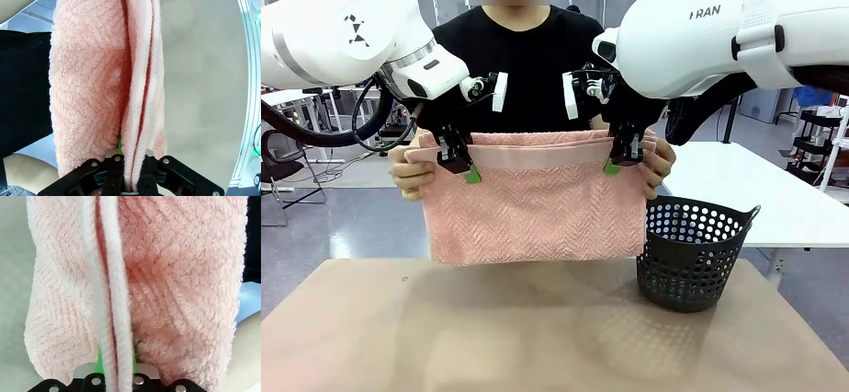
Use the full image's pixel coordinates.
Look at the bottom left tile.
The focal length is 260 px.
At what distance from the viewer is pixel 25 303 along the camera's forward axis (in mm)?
478

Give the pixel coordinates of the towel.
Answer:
(134, 246)

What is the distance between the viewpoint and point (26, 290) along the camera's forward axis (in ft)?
1.555

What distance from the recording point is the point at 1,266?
0.437 metres

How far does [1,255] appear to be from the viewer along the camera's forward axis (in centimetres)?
43.2
